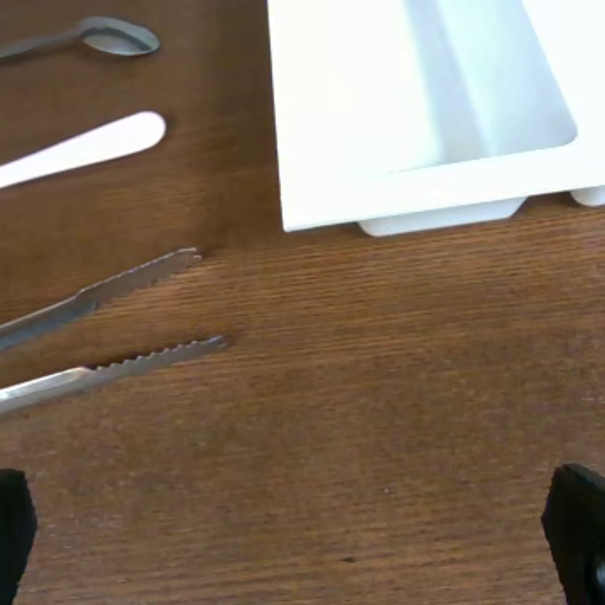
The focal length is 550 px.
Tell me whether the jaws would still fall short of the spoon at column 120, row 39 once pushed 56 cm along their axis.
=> no
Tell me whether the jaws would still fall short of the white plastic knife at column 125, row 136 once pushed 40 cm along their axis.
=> no
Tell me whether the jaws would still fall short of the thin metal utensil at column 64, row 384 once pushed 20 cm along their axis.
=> no
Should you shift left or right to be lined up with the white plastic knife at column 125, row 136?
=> left
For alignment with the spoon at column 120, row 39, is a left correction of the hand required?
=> yes
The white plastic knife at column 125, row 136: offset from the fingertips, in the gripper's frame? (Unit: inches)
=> 3.1 in left, 1.2 in up, 7.6 in forward
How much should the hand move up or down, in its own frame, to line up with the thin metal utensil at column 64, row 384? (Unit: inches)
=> 1.7 in down
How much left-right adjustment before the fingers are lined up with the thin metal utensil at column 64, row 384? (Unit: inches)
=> 3.3 in left
